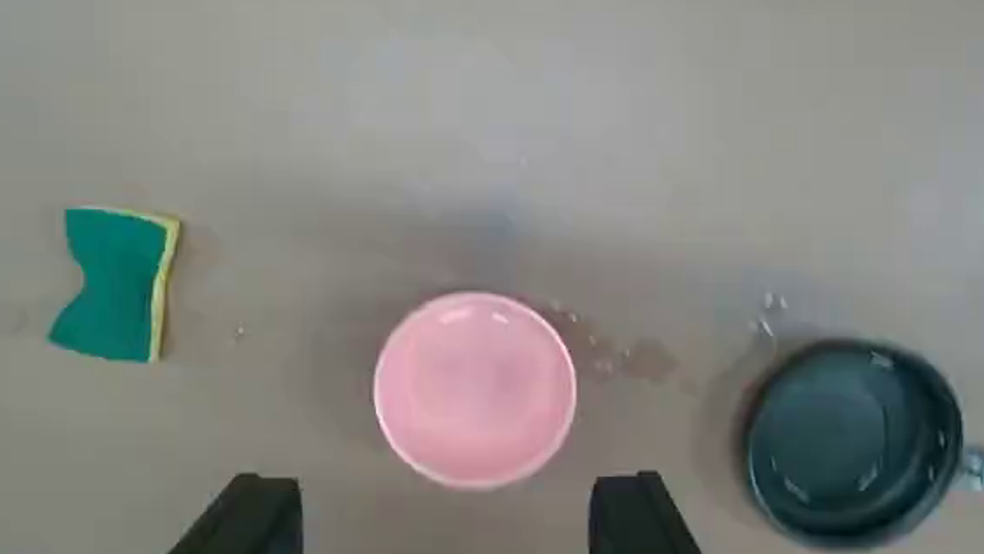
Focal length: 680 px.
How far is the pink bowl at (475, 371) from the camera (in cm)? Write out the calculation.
Physical size ≈ 13.6 cm
Edges: (375, 390), (575, 390)
Size in the image = 575 - 375 = 200 px
Depth = focal length × physical size / size in the image = 680 × 13.6 / 200 = 46.2 cm
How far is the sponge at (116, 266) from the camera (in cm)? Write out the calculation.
Physical size ≈ 10.9 cm
Edges: (104, 358), (124, 212)
Size in the image = √((124 - 104)² + (358 - 212)²) = 147 px
Depth = focal length × physical size / size in the image = 680 × 10.9 / 147 = 50.4 cm
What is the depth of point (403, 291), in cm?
49.2
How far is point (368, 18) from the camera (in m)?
0.46
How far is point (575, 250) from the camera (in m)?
0.49
